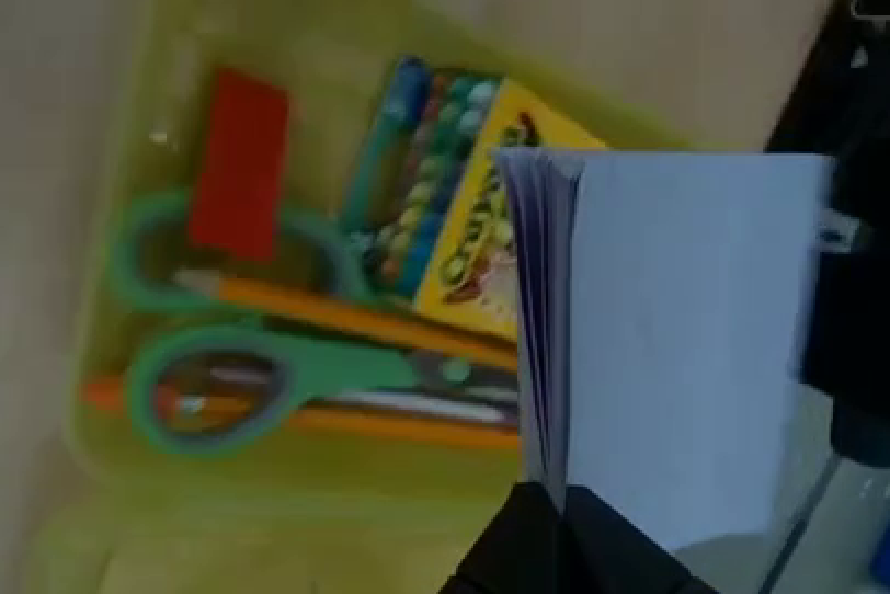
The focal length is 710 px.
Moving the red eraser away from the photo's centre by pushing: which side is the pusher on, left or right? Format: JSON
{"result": "right"}

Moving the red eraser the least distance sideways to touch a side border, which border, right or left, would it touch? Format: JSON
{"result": "left"}

